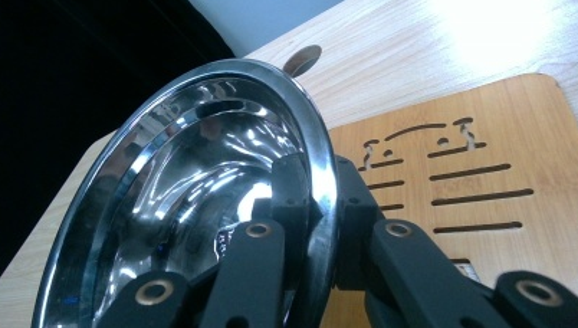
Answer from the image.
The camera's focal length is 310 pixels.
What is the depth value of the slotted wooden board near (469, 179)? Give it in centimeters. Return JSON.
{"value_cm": 15.4}
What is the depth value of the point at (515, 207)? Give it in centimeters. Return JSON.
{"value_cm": 13.6}
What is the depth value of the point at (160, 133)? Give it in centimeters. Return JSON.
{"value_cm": 17.7}
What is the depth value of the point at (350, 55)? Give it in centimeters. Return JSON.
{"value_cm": 28.4}
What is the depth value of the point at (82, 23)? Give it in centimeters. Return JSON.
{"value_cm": 123.2}
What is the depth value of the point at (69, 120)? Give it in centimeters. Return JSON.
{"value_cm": 119.2}
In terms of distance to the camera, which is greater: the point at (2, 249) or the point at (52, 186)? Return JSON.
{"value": "point at (52, 186)"}
